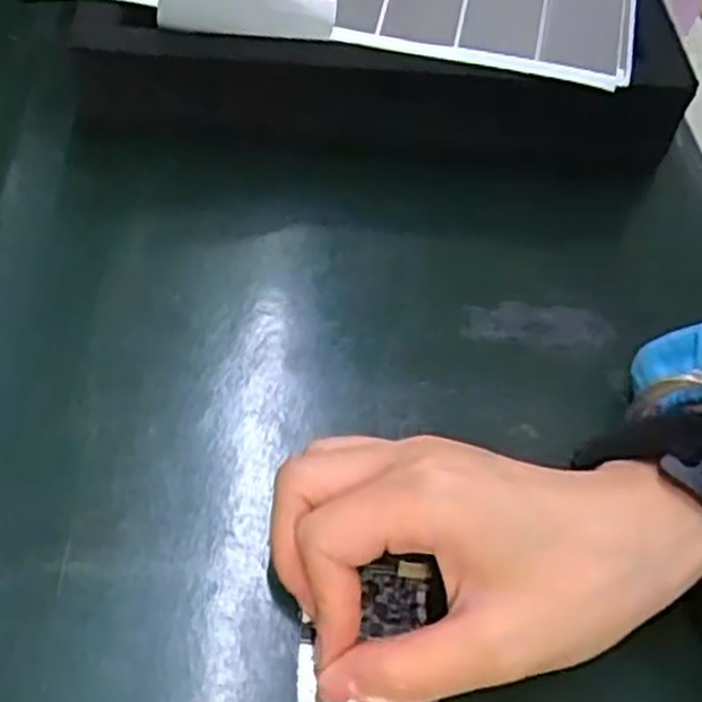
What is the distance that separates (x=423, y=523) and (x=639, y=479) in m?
0.075

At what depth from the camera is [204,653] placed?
0.268 metres

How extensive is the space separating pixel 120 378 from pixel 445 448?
137 millimetres

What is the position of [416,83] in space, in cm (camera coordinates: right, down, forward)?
(3.0, -12.4, 38.9)

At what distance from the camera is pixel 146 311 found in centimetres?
35.1

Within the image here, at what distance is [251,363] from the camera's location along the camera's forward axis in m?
0.337

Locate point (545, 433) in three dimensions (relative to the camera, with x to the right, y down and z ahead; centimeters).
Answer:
(7.4, 3.2, 33.3)

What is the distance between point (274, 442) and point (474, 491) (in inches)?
3.75

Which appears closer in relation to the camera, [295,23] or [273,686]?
[273,686]

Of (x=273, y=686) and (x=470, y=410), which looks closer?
(x=273, y=686)

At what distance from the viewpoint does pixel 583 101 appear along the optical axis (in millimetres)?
394

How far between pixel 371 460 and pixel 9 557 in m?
0.129

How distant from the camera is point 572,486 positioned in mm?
265

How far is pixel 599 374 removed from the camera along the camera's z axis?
35.1cm

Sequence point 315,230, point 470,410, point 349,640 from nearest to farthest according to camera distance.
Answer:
point 349,640, point 470,410, point 315,230

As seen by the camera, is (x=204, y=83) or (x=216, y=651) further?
(x=204, y=83)

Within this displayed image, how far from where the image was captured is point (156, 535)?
0.289 metres

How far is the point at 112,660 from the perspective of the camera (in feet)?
0.857

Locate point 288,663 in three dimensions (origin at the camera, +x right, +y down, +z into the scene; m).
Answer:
(-0.020, 0.099, 0.269)

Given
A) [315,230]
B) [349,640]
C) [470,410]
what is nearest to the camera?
[349,640]

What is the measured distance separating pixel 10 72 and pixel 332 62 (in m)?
0.157

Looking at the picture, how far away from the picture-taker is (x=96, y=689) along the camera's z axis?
25.6 centimetres

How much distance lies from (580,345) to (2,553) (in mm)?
240
